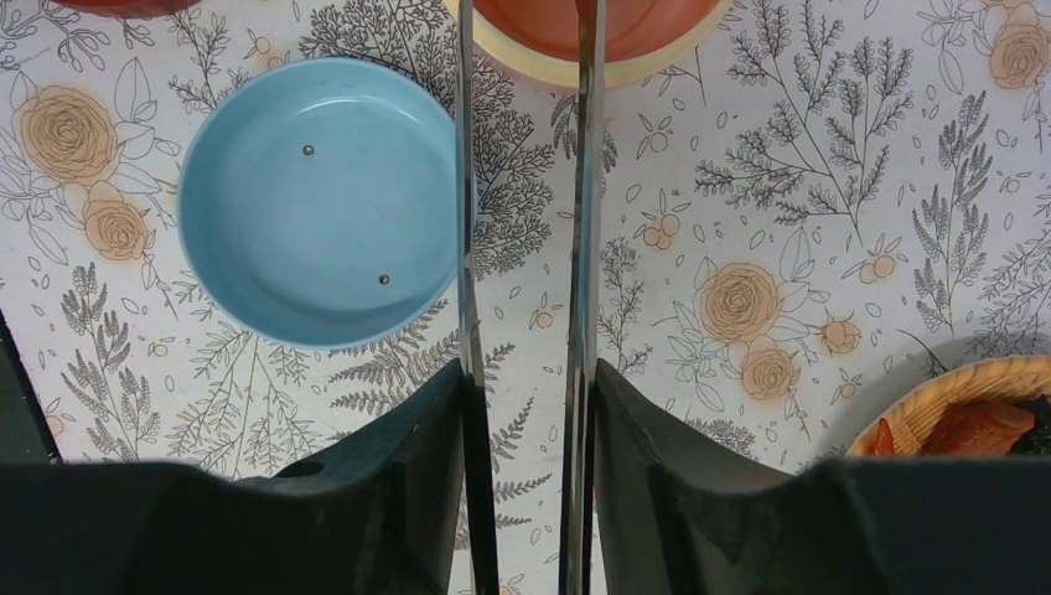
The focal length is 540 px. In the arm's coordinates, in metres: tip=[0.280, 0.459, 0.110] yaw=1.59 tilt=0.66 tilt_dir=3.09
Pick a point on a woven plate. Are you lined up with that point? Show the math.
Woven plate: at (1013, 378)
Where the gripper would land, going straight down: (518, 296)
Offset right in the picture: about 0.232 m
Offset up in the picture: about -0.040 m
Picture right, in the arm's axes = (cos(yaw), sin(yaw)) = (cos(1.59), sin(1.59)) = (-0.019, 1.000)
Picture up, in the arm's axes = (-sin(yaw), cos(yaw)) = (-1.000, -0.019)
Move = offset right * picture right + offset up * picture up = 0.232 * (-0.019, 1.000) + (-0.040) * (-1.000, -0.019) = (0.036, 0.233) m
New position = tip + move = (0.280, 0.459) + (0.036, 0.233) = (0.316, 0.692) m
Distance to move = sqrt(0.036^2 + 0.233^2) = 0.236 m
Lined up (within 0.02 m)? 0.236 >= 0.02, so no
